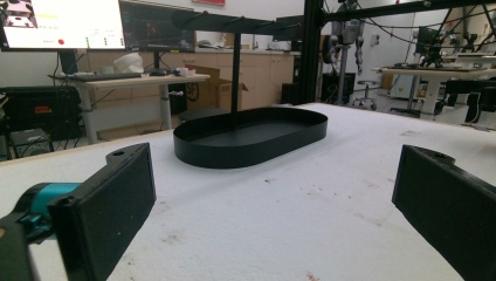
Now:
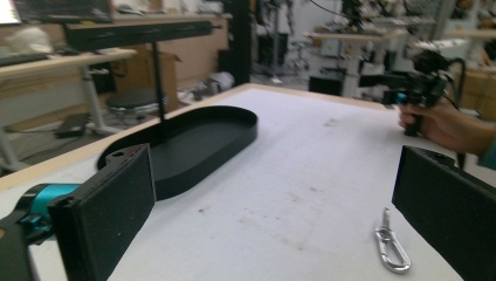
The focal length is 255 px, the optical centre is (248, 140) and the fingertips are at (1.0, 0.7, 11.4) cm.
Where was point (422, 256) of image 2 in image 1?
out of view
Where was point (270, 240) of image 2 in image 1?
[343, 212]
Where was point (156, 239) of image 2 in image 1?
[221, 194]
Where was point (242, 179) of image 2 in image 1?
[310, 164]
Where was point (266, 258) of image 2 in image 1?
[338, 225]
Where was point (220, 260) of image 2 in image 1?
[287, 219]
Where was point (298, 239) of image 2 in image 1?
[376, 216]
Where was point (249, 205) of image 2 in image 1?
[318, 183]
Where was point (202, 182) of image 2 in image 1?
[269, 161]
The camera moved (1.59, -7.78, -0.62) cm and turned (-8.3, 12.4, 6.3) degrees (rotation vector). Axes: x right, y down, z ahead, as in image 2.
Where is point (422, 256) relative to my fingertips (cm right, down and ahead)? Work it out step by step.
Same point in image 1: out of view, so can't triangulate
Estimated depth ≈ 24.1 cm
Right of the camera ≈ 16.7 cm
Down from the camera ≈ 11.1 cm
From the fingertips = (right, down, depth) − fingertips = (16.7, 11.1, 24.1) − (1.0, 0.7, 11.4) = (15.7, 10.4, 12.7) cm
If I closed now, would that point be between the fingertips? no
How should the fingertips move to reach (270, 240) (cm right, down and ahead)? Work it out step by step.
Same point in image 1: (343, 212)
Lens distortion: small
Corrected for the turn = (343, 212) rotated by (8.3, -12.4, -6.3) degrees = (287, 164)
Shift in y = 164 − 240 = -76 px
Pixels from centre = 164 − 140 = 24 px
Depth = (focal length × move down − pixels from centre × move ahead) / shift = (255 × (-7.78) − 24 × (-0.62)) / (-76) = (-1983.9 − (-14.88)) / (-76) = -1969.02 / (-76) = 25.9 cm
Right of the camera = (x − centre x) × depth / focal length = (270 − 248) × 25.9 / 255 = 2.2 cm
Down from the camera = (y − centre y) × depth / focal length = (240 − 140) × 25.9 / 255 = 10.2 cm
From the fingertips = (right, down, depth) − fingertips = (2.2, 10.2, 25.9) − (1.0, 0.7, 11.4) = (1.2, 9.5, 14.5) cm
If I closed now, would that point be between the fingertips? no
